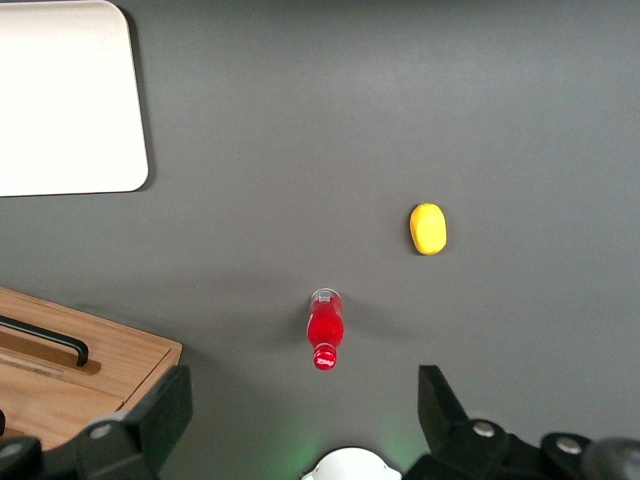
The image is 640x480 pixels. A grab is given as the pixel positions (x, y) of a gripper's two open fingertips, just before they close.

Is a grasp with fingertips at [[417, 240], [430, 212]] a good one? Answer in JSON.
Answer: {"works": false, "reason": "too_narrow"}

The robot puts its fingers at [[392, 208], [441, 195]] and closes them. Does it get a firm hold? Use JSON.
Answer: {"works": false, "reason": "slips"}

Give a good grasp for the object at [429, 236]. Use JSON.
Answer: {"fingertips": [[403, 231], [447, 222]]}

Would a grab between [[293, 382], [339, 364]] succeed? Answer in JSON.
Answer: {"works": false, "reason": "slips"}

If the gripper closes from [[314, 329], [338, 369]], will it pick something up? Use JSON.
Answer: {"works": true}

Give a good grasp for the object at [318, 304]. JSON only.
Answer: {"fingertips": [[301, 347], [347, 342]]}

